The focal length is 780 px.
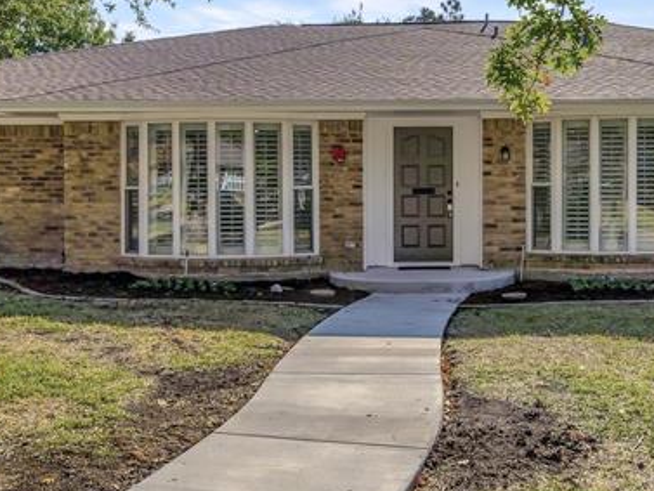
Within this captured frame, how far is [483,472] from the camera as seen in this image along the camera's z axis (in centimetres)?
439

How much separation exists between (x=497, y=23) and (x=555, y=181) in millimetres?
6276

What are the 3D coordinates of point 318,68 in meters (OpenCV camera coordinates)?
(-0.08, -2.90, 12.60)

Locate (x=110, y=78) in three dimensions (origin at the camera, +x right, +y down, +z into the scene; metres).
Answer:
(-3.39, -2.72, 12.89)

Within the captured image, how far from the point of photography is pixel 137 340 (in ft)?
25.7

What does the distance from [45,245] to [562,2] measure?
969 centimetres

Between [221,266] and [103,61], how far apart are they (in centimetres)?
564

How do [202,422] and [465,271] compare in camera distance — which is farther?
[465,271]

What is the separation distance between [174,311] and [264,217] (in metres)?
2.65

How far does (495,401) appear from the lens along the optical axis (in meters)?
5.64

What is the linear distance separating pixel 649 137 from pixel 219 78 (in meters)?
6.51

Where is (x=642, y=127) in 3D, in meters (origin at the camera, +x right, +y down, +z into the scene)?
(4.52, -1.68, 10.53)

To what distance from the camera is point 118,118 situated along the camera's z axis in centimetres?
1160

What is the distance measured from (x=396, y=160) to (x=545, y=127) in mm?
2250

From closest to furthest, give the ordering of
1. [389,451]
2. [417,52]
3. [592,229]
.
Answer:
[389,451] → [592,229] → [417,52]

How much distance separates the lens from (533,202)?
36.4 ft

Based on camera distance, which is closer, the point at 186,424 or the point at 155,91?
the point at 186,424

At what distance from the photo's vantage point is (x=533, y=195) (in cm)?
1109

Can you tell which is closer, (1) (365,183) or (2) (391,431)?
(2) (391,431)

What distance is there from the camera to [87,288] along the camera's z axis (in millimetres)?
11049

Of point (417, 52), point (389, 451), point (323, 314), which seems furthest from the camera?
point (417, 52)

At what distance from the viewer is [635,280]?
10.6 meters

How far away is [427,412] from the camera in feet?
17.9
